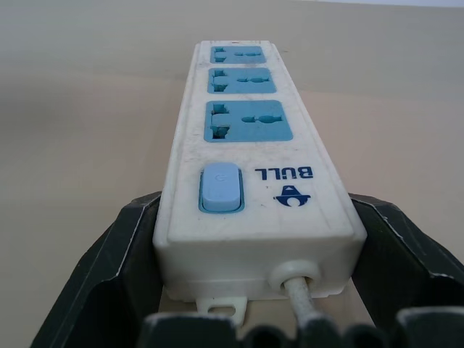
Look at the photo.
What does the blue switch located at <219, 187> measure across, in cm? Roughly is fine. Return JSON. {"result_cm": 1}
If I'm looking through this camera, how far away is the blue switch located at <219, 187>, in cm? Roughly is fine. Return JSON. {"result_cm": 8}
